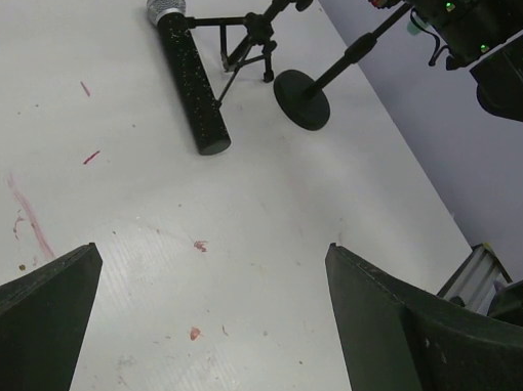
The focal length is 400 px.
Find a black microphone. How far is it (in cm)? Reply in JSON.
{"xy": [166, 4], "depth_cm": 50.3}
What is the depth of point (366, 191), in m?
0.653
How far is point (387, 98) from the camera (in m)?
0.848
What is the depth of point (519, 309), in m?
0.494
